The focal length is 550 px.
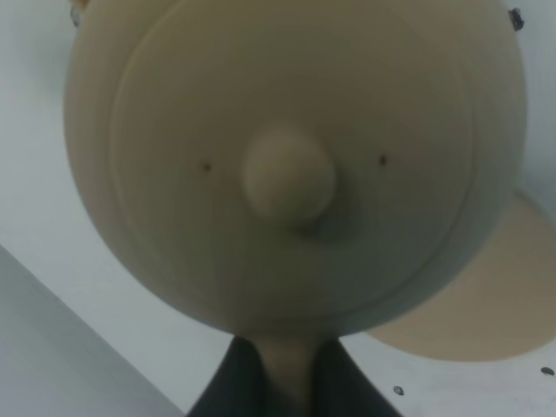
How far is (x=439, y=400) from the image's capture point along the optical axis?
1.065ft

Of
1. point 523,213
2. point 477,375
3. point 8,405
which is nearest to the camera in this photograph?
point 523,213

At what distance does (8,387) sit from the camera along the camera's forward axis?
457 mm

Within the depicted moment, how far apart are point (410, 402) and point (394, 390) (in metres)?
0.01

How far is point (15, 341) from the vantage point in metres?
0.47

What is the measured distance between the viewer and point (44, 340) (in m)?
0.48

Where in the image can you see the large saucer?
(493, 299)

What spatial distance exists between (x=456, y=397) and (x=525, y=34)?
0.714 ft

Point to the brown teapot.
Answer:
(292, 100)

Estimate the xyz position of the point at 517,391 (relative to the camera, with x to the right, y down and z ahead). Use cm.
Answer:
(12.3, 9.4, 29.0)

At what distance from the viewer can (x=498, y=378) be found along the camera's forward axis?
0.951ft

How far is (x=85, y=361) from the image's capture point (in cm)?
49.5

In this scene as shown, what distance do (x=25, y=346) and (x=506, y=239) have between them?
0.41 meters

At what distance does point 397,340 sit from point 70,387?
0.32m

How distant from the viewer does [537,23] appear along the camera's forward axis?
0.547 feet

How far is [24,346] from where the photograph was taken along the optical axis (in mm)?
472

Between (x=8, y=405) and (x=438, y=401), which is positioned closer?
(x=438, y=401)

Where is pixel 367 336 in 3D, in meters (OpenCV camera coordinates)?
(0.051, 0.073, 0.316)
